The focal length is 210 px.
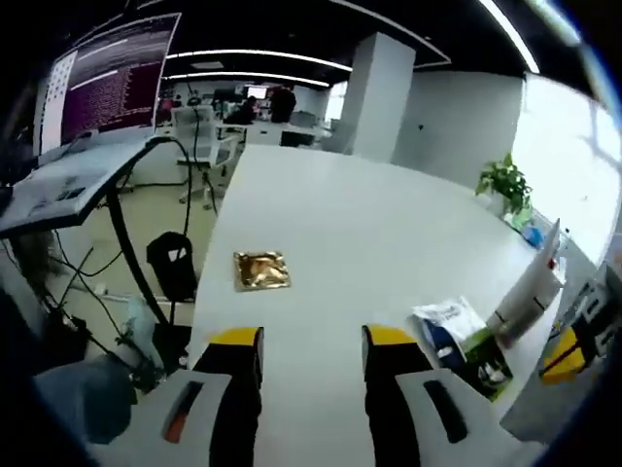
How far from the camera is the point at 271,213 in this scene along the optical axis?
0.357 meters

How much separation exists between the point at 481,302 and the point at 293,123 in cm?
367.0

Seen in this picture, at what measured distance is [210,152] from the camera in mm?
1534

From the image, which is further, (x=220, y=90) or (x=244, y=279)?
(x=220, y=90)

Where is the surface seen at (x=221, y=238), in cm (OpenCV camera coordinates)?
(-13.3, 0.8, 27.2)

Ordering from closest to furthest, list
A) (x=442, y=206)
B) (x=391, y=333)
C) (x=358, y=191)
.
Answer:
(x=391, y=333) < (x=358, y=191) < (x=442, y=206)

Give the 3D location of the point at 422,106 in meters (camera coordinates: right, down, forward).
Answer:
(1.979, -2.332, 2.887)

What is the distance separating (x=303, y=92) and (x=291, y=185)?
5.483 metres

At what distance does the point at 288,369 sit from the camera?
0.466ft

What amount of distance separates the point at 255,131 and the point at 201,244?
1430 millimetres

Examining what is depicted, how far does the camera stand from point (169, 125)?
1.674m

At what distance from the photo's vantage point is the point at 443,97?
241.9 centimetres

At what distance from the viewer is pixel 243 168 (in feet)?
1.852

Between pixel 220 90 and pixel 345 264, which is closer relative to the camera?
pixel 345 264

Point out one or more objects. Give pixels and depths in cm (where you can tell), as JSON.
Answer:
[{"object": "white tube", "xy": [527, 291]}, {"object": "gold foil sachet", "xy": [260, 269], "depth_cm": 23.5}, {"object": "white table", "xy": [360, 223], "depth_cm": 38.6}, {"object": "printed pouch", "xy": [457, 331], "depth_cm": 18.4}]

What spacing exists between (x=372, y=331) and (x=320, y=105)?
19.220 feet

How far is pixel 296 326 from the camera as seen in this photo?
7.13 inches

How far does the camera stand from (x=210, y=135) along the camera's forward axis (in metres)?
1.474
